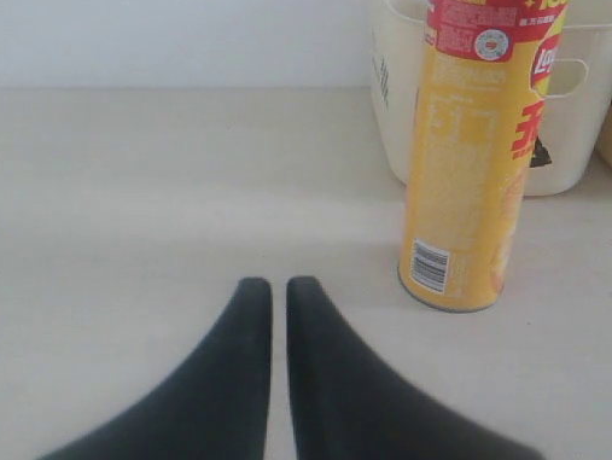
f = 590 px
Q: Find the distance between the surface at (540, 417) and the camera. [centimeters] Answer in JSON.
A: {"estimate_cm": 31.8}
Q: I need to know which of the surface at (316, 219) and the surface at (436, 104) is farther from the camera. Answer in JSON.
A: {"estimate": "surface at (316, 219)"}
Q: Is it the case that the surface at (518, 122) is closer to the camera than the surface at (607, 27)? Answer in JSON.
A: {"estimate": true}
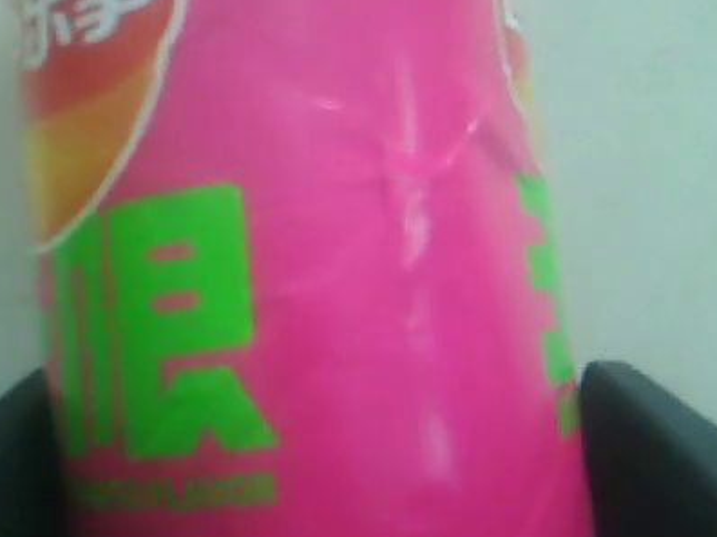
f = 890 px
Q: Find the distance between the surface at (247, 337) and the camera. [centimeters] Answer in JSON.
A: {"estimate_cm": 8.4}
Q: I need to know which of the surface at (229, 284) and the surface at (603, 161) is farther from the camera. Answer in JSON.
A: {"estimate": "surface at (603, 161)"}
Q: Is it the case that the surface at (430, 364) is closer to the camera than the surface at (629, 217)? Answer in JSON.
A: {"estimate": true}
